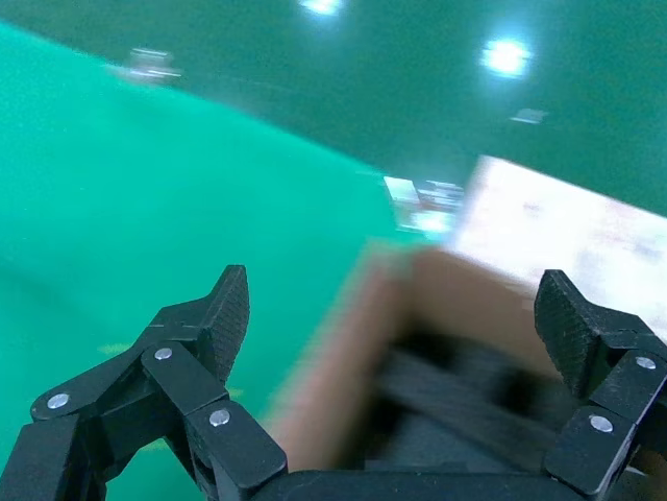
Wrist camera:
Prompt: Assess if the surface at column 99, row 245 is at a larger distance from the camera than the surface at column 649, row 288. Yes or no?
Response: Yes.

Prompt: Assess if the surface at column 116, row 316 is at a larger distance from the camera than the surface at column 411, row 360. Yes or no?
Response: Yes.

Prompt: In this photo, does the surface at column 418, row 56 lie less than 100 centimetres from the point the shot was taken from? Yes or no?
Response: Yes.

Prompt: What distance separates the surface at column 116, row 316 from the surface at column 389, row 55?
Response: 49.0 centimetres.

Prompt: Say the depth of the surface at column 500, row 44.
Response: 58.1 centimetres.

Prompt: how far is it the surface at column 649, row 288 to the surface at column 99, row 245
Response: 65.7 centimetres.

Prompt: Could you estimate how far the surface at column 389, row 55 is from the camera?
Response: 62.0 centimetres.

